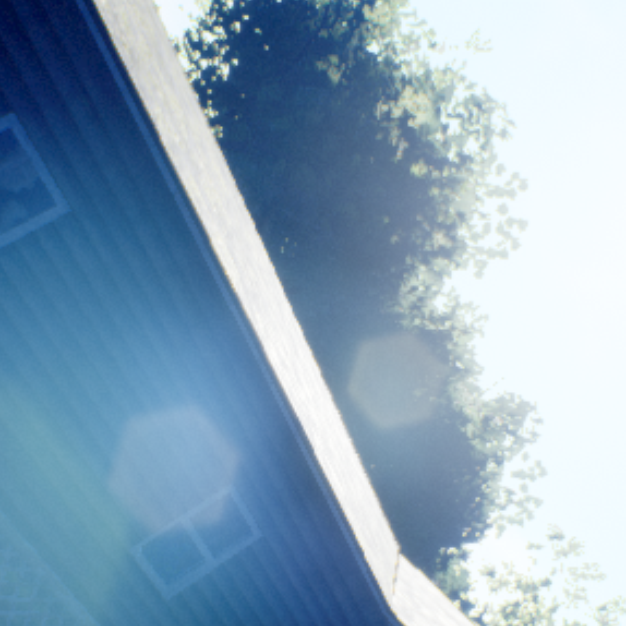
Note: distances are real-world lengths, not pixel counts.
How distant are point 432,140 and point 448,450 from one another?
20294 millimetres

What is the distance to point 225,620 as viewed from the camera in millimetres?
9616

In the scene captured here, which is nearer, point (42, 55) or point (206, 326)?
point (42, 55)

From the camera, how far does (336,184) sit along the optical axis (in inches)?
1634

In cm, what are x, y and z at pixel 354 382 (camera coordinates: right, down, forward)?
(262, 461, 4403)

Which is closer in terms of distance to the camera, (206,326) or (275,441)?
(206,326)

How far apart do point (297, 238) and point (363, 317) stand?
1014 cm

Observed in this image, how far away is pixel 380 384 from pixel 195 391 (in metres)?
36.0

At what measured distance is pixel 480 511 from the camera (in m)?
45.4

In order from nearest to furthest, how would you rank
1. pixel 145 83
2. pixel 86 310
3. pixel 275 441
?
pixel 145 83
pixel 86 310
pixel 275 441

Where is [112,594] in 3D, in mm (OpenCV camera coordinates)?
(-2656, 3731, 8732)

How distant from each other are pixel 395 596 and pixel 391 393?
32699mm

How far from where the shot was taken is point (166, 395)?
847cm

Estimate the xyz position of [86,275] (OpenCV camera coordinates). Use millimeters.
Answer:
(-2488, -363, 7757)

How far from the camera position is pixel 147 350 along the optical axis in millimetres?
8236

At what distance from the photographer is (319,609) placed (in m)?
10.3

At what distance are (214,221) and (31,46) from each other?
7.73 feet

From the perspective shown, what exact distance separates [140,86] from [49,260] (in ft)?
7.06

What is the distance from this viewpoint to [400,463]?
45.7 meters

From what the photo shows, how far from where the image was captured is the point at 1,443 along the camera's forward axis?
7.72 m

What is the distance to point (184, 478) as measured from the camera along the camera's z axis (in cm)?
882

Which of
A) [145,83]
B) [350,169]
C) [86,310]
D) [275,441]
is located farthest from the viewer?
[350,169]

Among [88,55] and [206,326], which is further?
[206,326]
